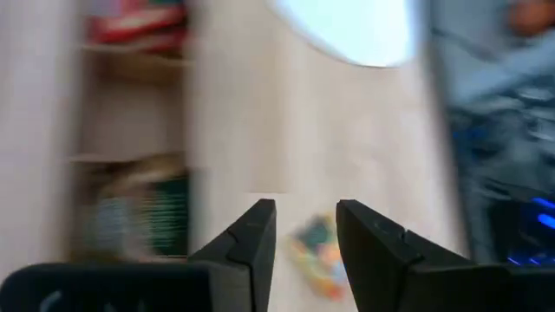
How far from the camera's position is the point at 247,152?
273 mm

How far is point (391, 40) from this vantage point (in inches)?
17.09

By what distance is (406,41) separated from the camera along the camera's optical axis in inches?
17.85

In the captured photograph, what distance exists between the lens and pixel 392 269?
0.064 meters

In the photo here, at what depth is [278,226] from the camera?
10.69 inches

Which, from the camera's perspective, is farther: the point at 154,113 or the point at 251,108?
the point at 251,108

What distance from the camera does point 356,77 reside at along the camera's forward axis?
37.7 centimetres

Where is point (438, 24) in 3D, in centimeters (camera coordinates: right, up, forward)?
(29.6, 24.6, 51.8)

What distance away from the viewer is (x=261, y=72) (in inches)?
11.93

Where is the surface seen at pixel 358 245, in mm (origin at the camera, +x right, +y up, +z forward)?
(23, -26, 82)

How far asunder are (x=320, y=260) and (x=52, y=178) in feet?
0.777

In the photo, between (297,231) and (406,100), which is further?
(406,100)

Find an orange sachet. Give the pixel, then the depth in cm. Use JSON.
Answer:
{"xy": [317, 251], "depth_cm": 28.4}

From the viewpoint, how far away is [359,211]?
0.290ft

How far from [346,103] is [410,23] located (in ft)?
0.782

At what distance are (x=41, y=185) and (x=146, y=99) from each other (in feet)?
0.319

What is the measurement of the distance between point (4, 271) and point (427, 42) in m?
0.597

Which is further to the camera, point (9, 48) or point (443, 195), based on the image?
point (443, 195)
